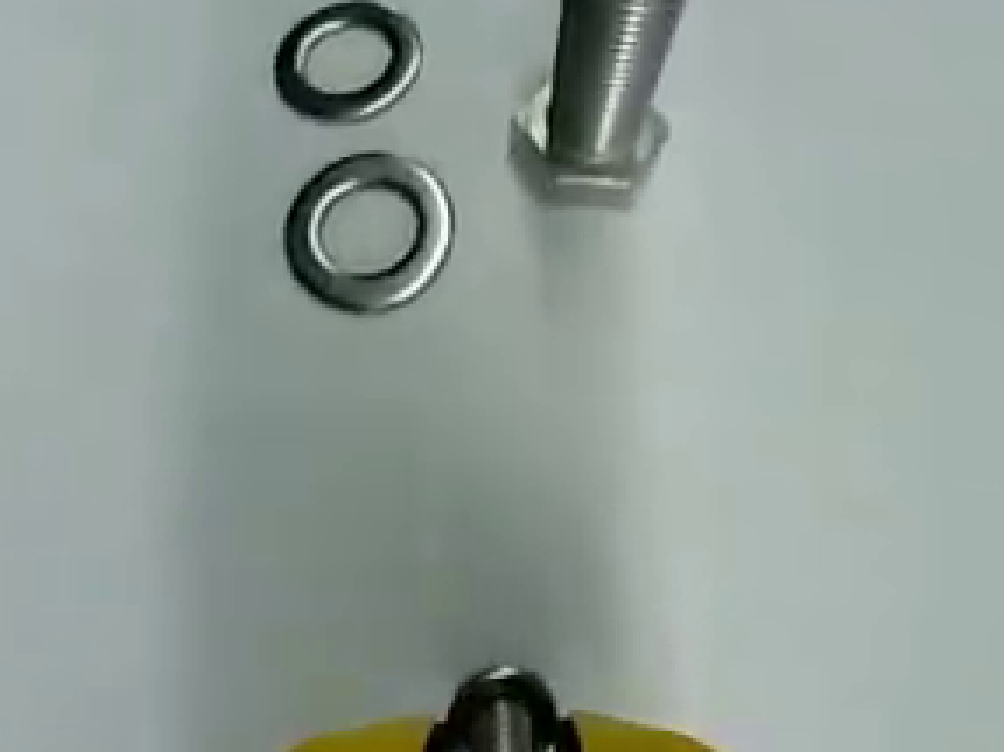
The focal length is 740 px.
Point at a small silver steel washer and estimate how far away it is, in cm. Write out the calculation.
Pixel: (362, 292)
Endpoints: (285, 234), (449, 234)
Span in the image = 449 - 285 = 164 px
Real span ~ 3.6 cm
Distance from the camera = focal length * real span / span in the image = 740 * 3.6 / 164 = 16.2 cm
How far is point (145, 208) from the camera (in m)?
0.162
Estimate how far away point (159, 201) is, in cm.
16.2
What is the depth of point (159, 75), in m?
0.169
